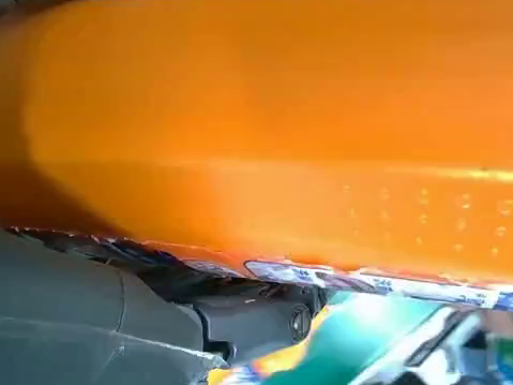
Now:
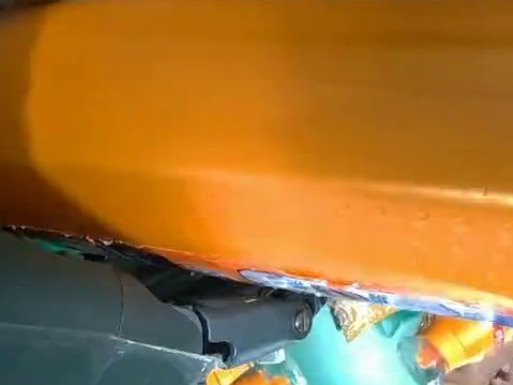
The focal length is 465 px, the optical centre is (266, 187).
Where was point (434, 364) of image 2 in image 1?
hidden
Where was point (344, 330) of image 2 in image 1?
hidden
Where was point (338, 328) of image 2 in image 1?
hidden
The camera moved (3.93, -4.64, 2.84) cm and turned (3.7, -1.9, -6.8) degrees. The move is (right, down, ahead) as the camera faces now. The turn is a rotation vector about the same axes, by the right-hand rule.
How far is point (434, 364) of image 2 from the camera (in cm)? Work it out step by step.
In image 1: hidden, so can't triangulate
Estimated depth ≈ 52.1 cm
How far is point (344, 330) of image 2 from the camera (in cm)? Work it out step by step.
In image 1: hidden, so can't triangulate
Estimated depth ≈ 48.2 cm
